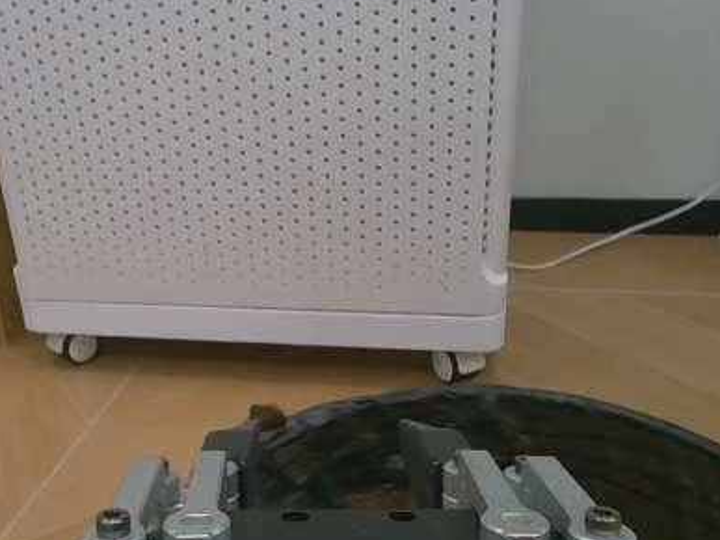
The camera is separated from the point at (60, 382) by 33.4 inches.
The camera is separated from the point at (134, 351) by 36.1 inches.
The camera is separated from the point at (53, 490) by 26.5 inches.
